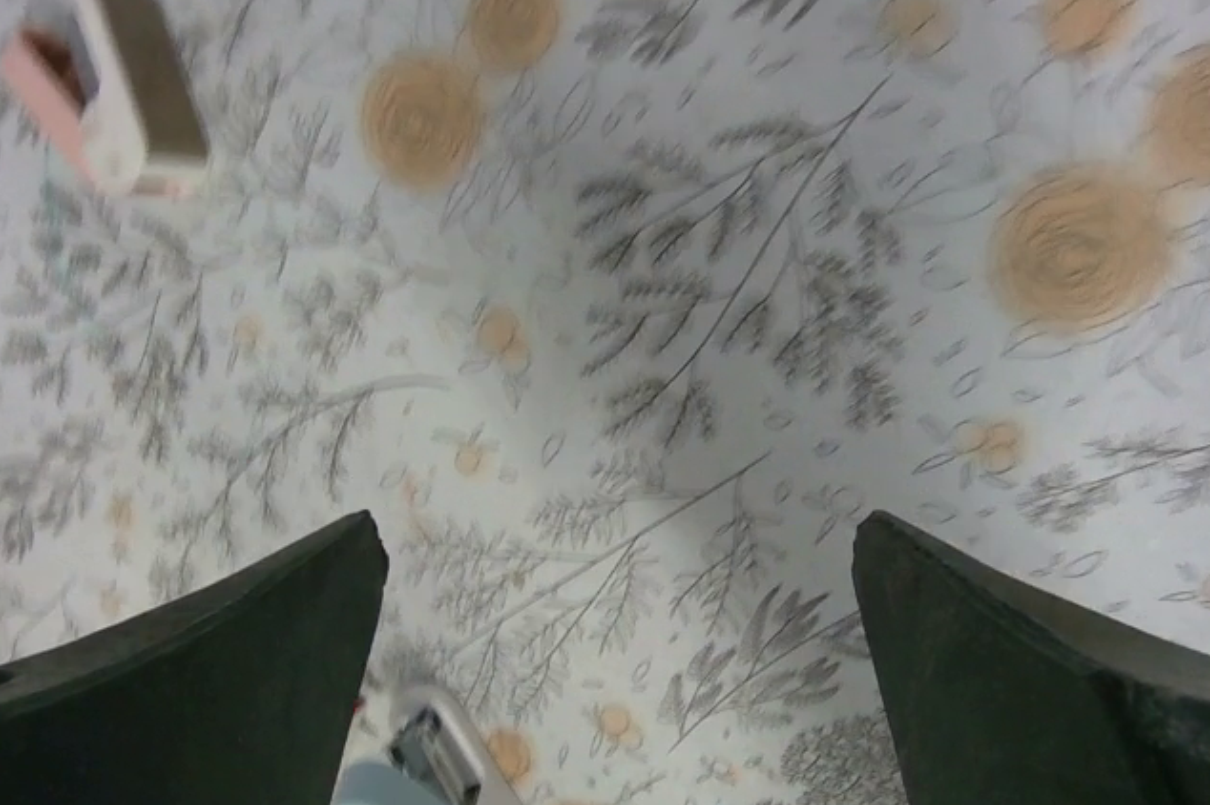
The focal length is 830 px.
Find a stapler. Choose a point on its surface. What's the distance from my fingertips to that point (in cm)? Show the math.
Where the fingertips would meet: pixel (616, 529), depth: about 14.9 cm
Stapler: pixel (115, 111), depth: about 24.1 cm
Ahead = object depth - fingertip depth = 24.1 - 14.9 = 9.2 cm
Right of the fingertips: about -14.8 cm
Down from the fingertips: about -11.1 cm
Distance = sqrt(ahead^2 + right^2 + down^2) = sqrt(9.2^2 + (-14.8)^2 + (-11.1)^2) = 20.7 cm
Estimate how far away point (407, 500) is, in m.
0.273
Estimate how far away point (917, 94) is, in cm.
20.3
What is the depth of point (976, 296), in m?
0.210
